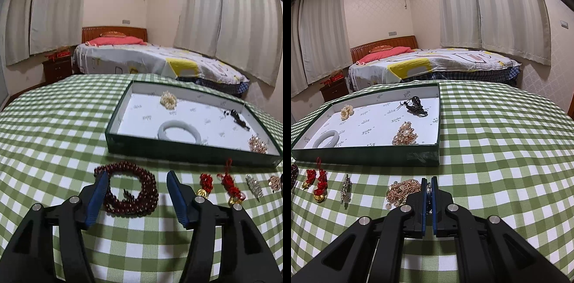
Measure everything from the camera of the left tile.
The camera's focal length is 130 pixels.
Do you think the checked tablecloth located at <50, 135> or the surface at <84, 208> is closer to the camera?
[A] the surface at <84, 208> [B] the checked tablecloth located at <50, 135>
A

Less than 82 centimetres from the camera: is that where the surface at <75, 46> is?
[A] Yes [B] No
B

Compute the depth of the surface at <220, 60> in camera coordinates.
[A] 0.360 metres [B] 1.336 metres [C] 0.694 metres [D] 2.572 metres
B

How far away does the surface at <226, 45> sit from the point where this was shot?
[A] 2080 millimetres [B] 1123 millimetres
B

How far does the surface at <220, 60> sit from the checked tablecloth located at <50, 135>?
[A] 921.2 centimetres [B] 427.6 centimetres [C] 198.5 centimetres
C

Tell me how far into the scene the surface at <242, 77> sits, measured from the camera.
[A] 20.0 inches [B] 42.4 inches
B

